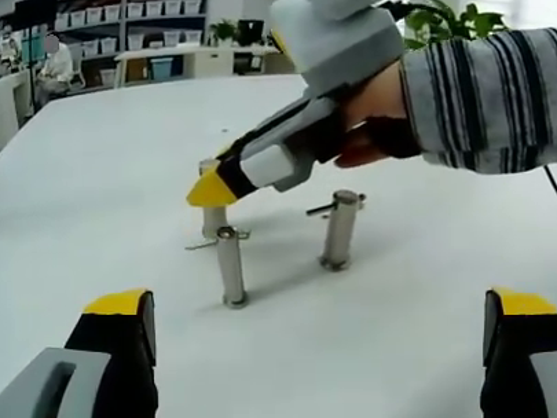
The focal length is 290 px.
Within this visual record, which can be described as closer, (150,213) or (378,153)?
(378,153)

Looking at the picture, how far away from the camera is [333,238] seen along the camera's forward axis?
0.217 m

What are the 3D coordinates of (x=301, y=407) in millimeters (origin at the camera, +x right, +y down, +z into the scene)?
(9, 114, 137)

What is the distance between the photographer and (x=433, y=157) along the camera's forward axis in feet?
0.517

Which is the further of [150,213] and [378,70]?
[150,213]

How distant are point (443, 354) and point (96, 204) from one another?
35.6cm

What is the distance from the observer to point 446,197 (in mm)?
329

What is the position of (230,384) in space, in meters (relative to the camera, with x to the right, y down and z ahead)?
(-0.031, 0.104, 0.149)

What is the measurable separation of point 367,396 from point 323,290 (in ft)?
0.294

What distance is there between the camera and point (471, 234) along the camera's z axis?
26.5 cm

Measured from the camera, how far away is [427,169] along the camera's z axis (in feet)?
1.296

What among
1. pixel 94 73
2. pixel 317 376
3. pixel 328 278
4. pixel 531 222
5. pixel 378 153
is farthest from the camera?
pixel 94 73

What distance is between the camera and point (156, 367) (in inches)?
5.95

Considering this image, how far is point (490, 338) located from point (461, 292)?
0.510 ft

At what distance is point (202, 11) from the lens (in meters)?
4.011

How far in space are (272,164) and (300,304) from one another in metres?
0.102

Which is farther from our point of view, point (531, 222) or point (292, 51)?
point (531, 222)

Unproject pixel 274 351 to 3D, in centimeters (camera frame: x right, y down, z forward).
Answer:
(-0.5, 9.1, 17.0)

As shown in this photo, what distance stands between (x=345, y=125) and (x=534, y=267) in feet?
0.832

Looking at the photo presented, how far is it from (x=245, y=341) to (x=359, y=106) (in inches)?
6.36

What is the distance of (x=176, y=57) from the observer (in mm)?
3983

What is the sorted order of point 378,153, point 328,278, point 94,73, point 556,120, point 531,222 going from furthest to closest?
point 94,73, point 531,222, point 328,278, point 378,153, point 556,120

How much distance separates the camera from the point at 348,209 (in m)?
0.199
